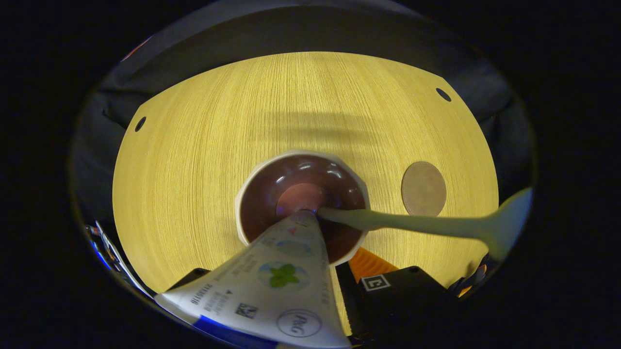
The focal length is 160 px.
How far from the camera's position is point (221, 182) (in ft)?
0.727

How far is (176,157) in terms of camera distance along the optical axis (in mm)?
220

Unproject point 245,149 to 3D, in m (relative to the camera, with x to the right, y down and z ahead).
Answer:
(-0.103, -0.053, 0.232)

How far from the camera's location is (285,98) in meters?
0.251

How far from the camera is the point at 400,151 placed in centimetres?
25.6

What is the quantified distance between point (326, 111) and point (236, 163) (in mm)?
185

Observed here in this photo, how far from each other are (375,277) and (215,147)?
0.285 metres

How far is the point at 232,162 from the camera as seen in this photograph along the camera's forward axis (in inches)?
8.96

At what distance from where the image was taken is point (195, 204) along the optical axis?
0.212 metres

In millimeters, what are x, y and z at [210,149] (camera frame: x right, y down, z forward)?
(-173, -59, 228)

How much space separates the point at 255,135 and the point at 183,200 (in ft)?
0.624

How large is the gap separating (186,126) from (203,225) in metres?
0.228

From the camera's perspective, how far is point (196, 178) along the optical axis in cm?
21.9

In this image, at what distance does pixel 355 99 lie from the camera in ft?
0.867

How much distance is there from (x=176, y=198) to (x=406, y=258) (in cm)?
46.6

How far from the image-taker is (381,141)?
255 millimetres

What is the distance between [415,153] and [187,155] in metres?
0.446

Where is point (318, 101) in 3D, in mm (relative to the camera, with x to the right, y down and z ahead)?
(18, -163, 256)
